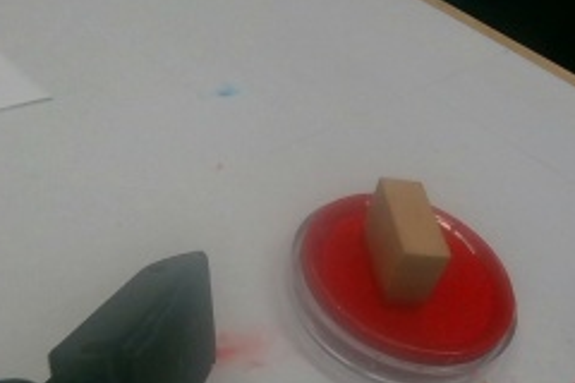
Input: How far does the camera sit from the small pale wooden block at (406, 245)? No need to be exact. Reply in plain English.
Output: The small pale wooden block at (406, 245) appears at a camera distance of 15 cm.
